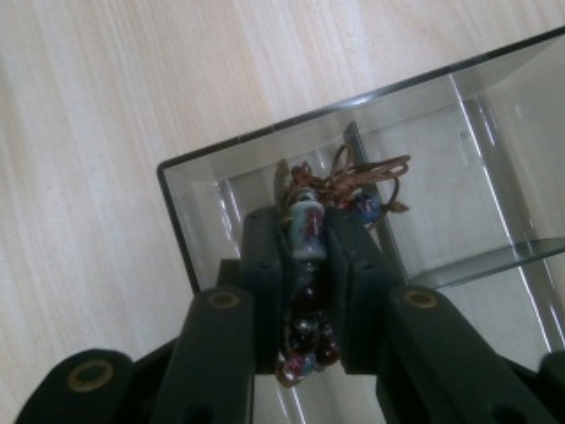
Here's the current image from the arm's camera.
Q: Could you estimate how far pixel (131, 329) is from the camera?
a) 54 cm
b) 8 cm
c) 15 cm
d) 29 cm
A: c
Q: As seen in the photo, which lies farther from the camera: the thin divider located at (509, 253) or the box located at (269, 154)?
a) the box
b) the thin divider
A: b
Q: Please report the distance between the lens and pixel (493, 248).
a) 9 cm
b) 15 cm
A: b
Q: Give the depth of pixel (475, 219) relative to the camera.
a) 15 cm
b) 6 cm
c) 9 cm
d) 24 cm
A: a
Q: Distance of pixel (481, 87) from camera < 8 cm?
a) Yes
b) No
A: b
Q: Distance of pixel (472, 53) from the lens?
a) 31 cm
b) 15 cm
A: b
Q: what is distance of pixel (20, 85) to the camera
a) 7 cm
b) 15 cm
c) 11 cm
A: b
